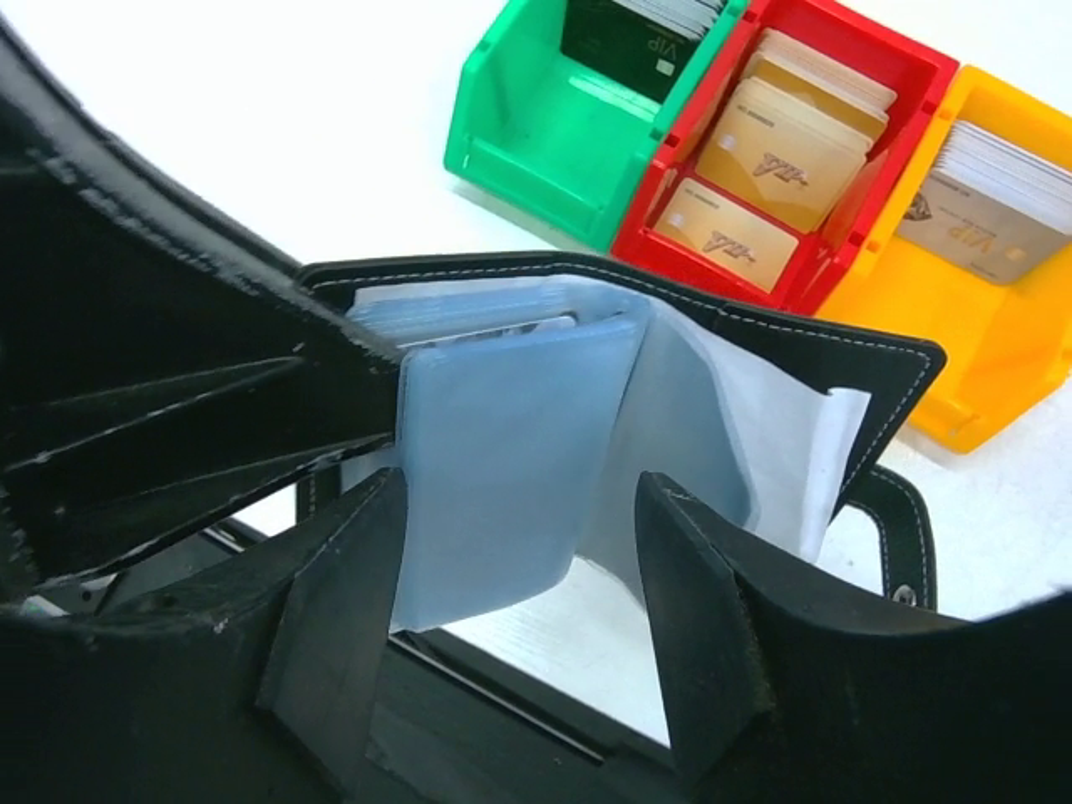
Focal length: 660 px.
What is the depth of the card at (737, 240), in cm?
42.3
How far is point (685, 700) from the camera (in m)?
0.103
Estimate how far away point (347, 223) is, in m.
0.447
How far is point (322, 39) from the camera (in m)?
0.471
